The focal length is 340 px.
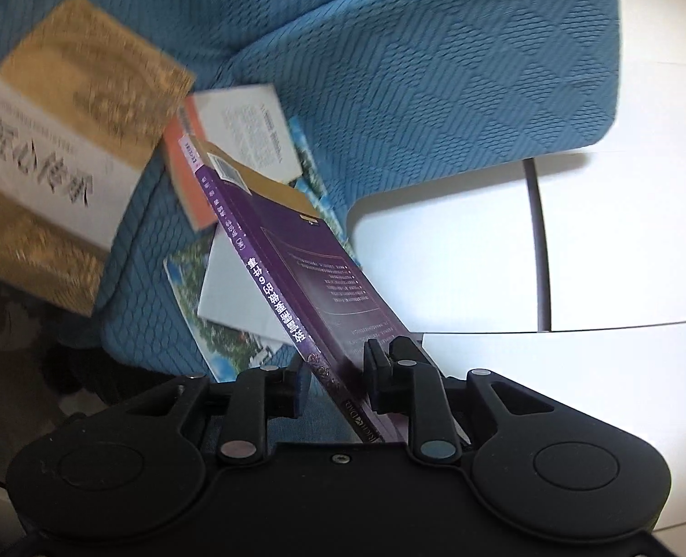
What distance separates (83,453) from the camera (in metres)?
0.047

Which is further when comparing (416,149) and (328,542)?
(416,149)

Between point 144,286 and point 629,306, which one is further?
point 629,306

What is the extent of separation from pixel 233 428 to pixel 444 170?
57.7 centimetres

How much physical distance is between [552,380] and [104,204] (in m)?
0.642

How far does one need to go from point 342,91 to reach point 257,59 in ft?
0.435

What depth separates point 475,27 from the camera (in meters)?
0.305

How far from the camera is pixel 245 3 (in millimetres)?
310

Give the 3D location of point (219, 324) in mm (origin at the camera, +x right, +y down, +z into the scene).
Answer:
(-139, 53, 363)

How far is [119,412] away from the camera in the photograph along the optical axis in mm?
64

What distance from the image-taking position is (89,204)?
0.735 ft

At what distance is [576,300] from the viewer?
0.482 meters

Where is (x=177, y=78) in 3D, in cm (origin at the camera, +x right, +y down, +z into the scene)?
(-17.9, -21.4, 28.8)

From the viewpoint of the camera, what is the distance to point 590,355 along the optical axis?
442 millimetres

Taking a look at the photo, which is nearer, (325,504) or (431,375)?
(325,504)

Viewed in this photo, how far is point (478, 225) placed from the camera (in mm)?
616

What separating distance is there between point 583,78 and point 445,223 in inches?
15.55
